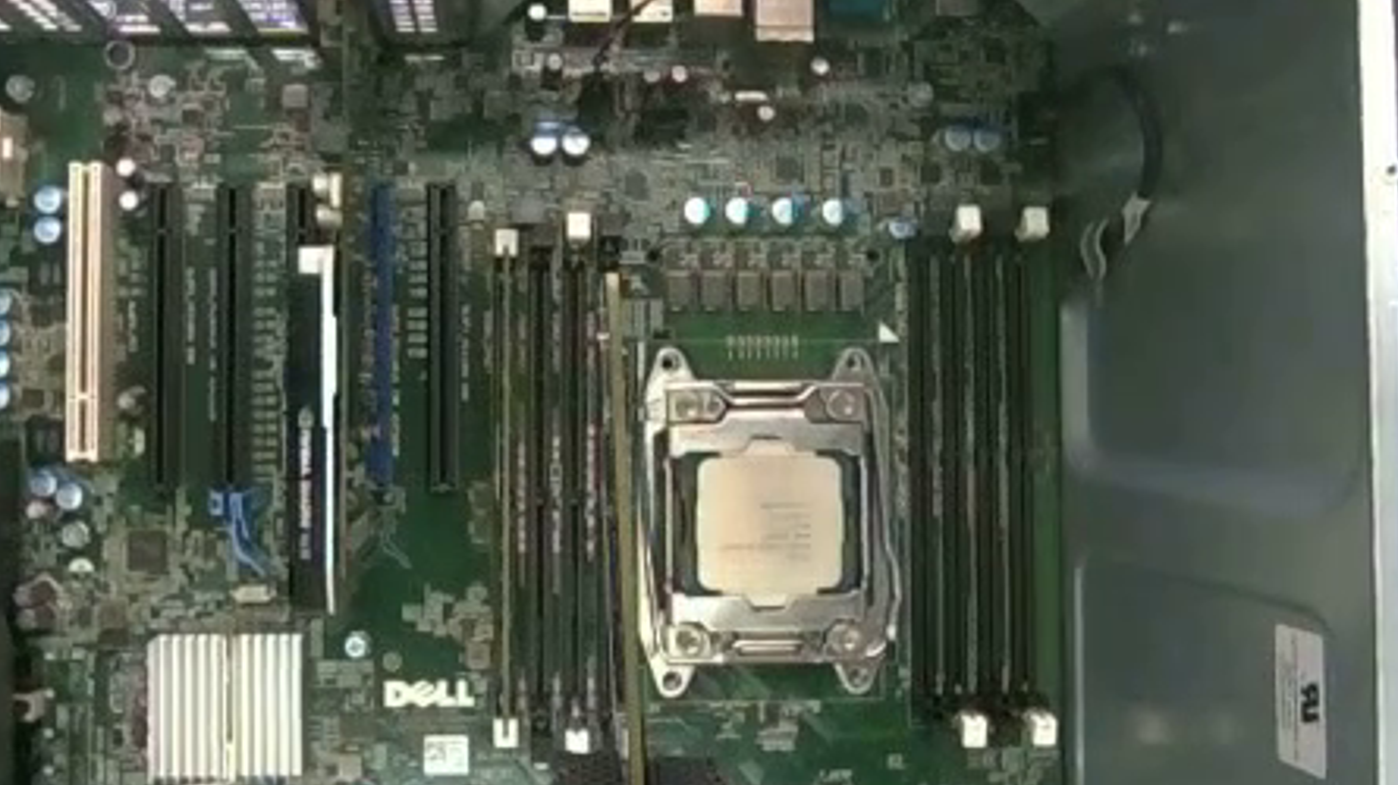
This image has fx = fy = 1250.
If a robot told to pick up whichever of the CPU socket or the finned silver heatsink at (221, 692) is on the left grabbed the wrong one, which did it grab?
the CPU socket
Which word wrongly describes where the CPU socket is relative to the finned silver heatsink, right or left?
left
